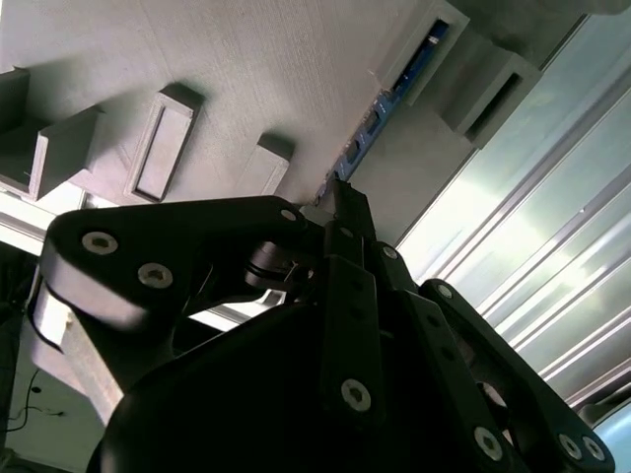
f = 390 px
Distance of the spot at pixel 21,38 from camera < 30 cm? Yes.
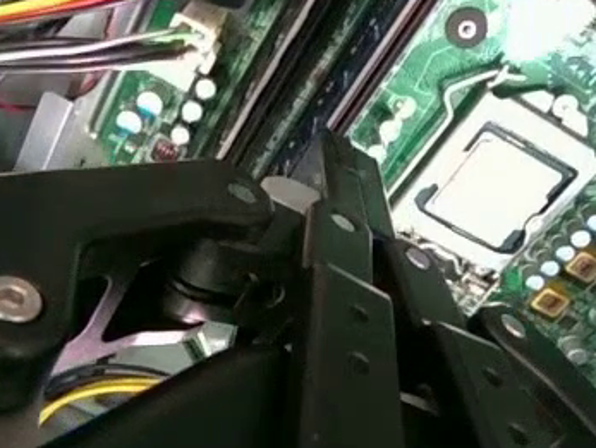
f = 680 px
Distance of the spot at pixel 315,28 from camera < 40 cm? Yes.
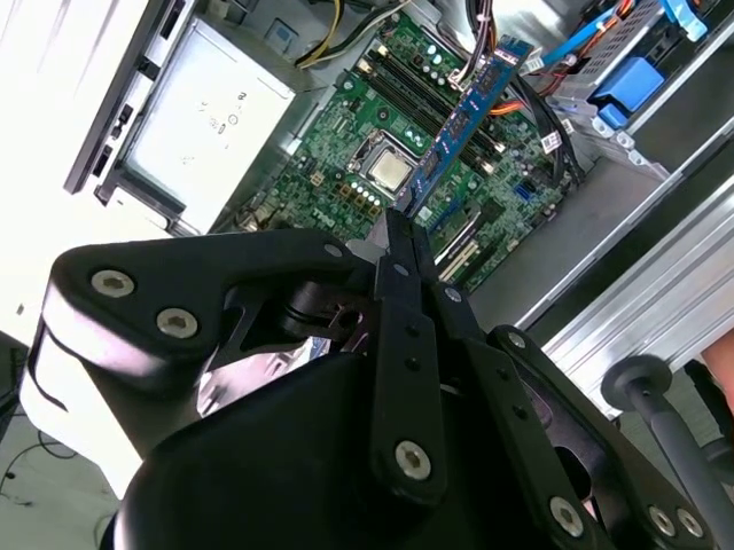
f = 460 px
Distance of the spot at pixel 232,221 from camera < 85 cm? Yes.
